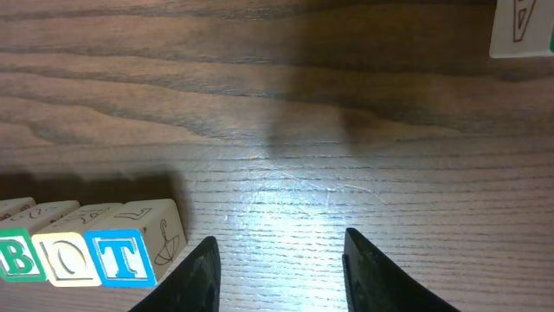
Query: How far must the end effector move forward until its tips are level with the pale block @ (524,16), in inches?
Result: 1 inch
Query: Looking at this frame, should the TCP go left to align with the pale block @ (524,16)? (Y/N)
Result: N
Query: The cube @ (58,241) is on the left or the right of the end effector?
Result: left
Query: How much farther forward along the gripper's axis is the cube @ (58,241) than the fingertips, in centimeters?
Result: 3 centimeters
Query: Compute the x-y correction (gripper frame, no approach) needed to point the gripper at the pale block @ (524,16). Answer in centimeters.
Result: right 8 centimeters; up 7 centimeters
